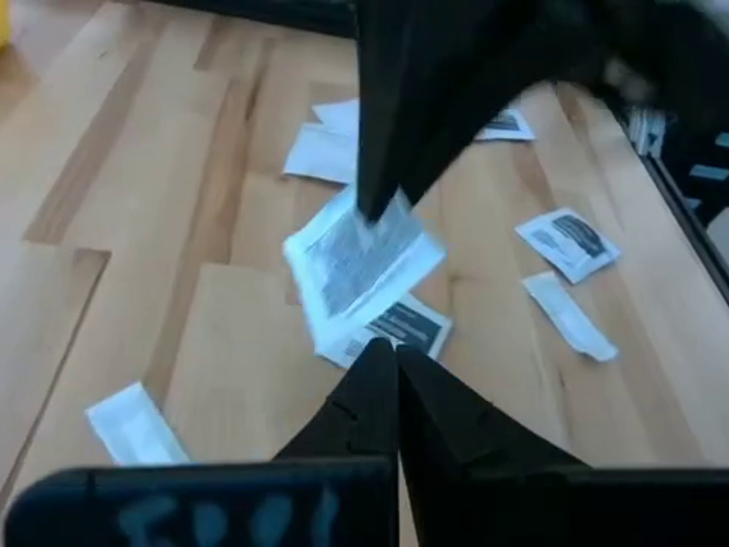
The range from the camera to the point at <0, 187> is 25.2 centimeters.
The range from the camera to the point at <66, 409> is 18.8 centimeters.
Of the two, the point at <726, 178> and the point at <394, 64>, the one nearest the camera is the point at <394, 64>.
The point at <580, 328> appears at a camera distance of 27.0 centimeters.
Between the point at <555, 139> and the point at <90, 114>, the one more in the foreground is the point at <90, 114>.
